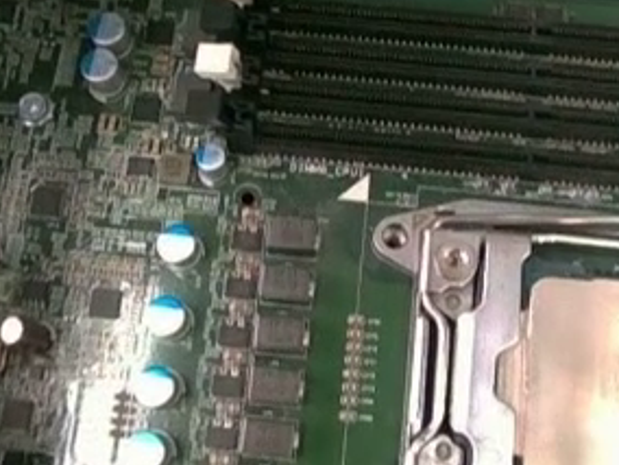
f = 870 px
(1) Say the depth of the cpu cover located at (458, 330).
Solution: Roughly 17.4 centimetres.
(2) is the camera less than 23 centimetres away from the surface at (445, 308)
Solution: Yep
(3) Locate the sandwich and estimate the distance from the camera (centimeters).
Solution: This photo doesn't show any sandwich.
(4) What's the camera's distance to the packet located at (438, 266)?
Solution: This image doesn't seem to have a packet in it.
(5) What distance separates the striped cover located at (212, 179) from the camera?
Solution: No striped cover in view, so I can't say.
